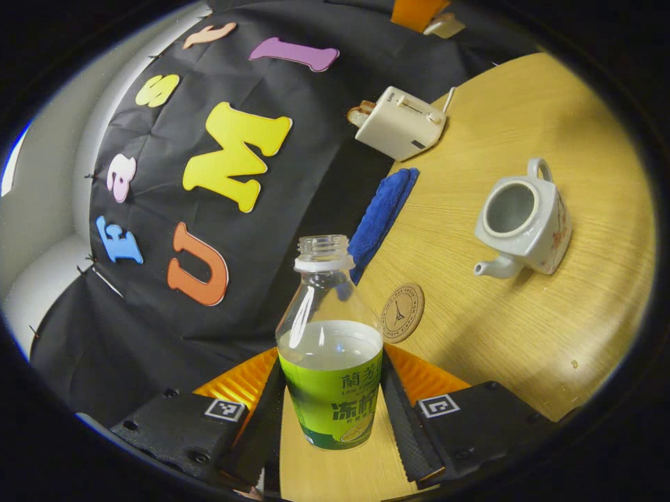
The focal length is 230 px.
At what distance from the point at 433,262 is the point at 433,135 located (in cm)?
30.2

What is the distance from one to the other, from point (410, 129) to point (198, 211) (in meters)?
0.654

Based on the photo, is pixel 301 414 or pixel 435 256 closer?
pixel 301 414

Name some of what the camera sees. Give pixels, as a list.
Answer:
- round cork coaster (402, 312)
- clear water bottle (329, 376)
- white teapot (523, 222)

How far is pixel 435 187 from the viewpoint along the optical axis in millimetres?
350

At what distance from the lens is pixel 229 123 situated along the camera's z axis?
19.88 inches

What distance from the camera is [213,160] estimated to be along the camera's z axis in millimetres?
545

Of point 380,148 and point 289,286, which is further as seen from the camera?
point 289,286

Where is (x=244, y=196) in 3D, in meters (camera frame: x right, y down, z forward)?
(-0.258, -0.178, 0.586)

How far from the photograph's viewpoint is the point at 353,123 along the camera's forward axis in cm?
49.1

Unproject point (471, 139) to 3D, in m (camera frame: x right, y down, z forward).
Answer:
(0.236, -0.219, 0.285)

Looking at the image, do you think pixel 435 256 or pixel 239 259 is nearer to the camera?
pixel 435 256

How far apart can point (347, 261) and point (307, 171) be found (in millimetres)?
524

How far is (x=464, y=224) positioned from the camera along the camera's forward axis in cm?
24.1

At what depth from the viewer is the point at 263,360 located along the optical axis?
0.357 feet

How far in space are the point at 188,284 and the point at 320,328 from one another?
82.0 centimetres

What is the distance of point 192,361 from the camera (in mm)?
672

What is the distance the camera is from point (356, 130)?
53.5cm
